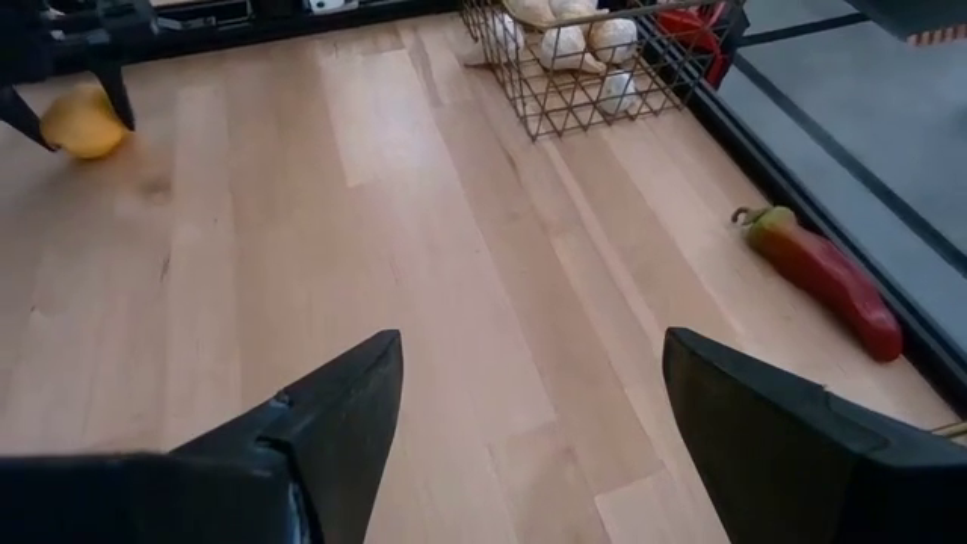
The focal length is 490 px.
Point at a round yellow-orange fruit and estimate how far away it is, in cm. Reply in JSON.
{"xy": [82, 127], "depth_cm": 40.4}
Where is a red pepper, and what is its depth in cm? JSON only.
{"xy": [801, 254], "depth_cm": 34.7}
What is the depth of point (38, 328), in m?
0.336
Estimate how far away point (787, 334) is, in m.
0.337
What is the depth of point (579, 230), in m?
0.388
